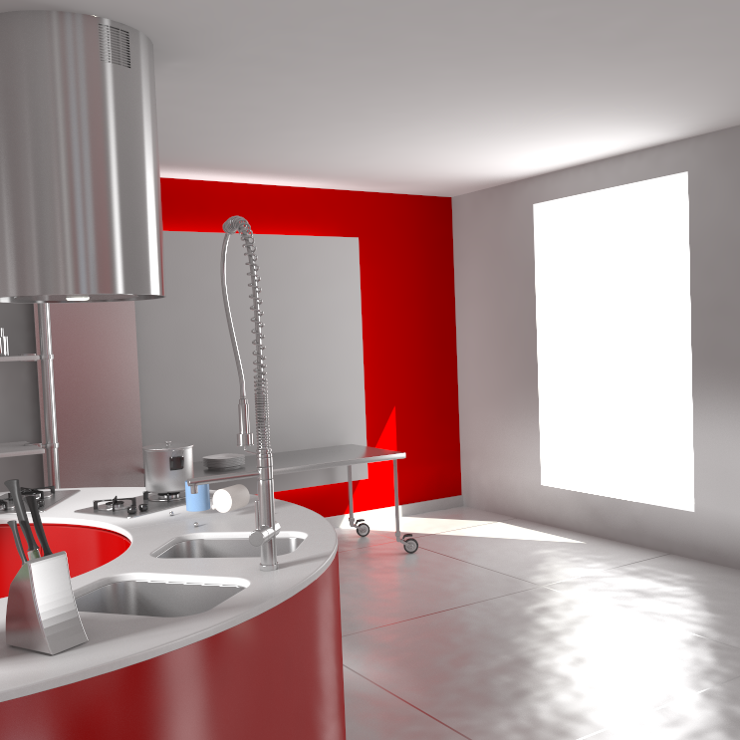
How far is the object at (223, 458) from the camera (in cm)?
552.1
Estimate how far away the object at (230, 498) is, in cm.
299.0
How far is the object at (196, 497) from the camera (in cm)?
303.2
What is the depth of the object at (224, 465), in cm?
552.4
